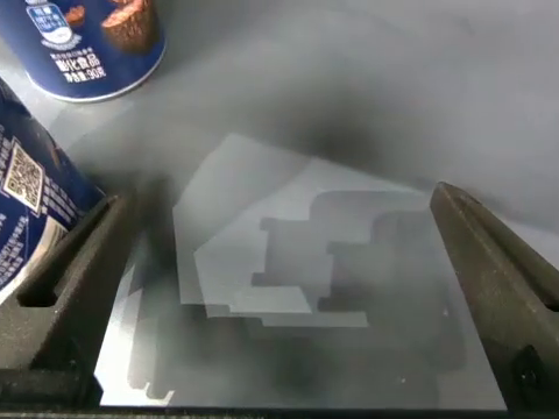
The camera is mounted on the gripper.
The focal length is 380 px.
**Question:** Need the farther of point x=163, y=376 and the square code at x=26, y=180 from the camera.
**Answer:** Point x=163, y=376.

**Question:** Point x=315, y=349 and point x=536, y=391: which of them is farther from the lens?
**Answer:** Point x=315, y=349.

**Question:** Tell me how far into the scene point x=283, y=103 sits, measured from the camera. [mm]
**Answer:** 164 mm.

